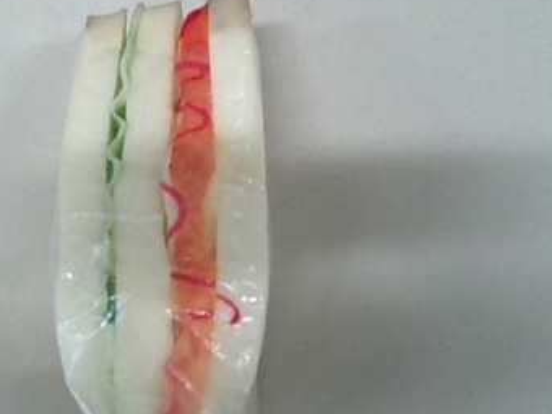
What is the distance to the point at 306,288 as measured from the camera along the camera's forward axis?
0.221m

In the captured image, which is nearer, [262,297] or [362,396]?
[262,297]

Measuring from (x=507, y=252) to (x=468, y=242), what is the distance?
0.014 m

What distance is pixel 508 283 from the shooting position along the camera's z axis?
228 mm

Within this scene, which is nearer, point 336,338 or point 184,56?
point 184,56

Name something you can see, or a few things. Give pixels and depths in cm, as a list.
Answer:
- sandwich (166, 267): 12.8 cm
- cream tray (497, 171): 21.9 cm

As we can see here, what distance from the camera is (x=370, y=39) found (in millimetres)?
206

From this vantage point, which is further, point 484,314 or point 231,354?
point 484,314

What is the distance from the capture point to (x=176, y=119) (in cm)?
14.2

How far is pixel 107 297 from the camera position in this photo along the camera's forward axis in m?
0.126

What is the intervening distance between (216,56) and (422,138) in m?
0.090

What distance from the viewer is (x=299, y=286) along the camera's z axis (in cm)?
22.1

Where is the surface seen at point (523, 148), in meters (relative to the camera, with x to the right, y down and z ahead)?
(0.081, -0.019, 0.218)

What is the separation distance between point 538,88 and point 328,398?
12.7cm

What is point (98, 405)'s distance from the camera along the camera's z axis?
12.0cm

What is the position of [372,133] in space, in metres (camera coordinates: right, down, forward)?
(0.031, -0.024, 0.212)

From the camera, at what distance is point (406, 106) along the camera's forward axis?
0.212 meters

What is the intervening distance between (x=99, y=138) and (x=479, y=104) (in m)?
0.130
